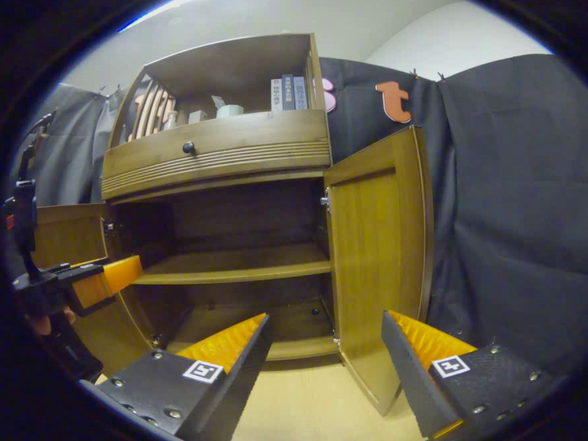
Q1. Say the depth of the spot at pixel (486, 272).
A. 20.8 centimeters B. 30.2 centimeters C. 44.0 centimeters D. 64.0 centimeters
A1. D. 64.0 centimeters

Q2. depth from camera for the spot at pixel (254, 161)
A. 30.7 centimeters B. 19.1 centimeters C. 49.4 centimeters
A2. B. 19.1 centimeters

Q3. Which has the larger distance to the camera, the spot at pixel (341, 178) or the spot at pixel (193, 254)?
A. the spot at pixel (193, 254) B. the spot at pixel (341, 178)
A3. A. the spot at pixel (193, 254)

